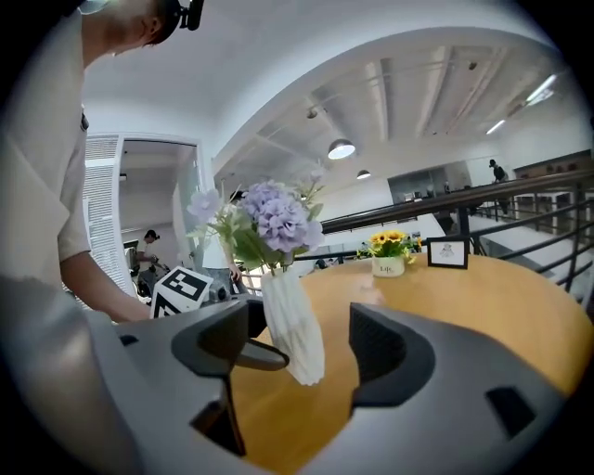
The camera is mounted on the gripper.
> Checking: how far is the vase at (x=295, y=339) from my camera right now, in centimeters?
About 15.2 cm
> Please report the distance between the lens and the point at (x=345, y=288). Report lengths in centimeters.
About 47.4 cm
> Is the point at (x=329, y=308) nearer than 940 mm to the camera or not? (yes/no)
Yes
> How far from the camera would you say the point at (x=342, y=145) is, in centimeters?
About 191.4 cm
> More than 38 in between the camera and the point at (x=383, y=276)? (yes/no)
No
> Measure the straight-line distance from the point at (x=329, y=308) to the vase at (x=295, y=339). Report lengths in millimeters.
About 263 mm
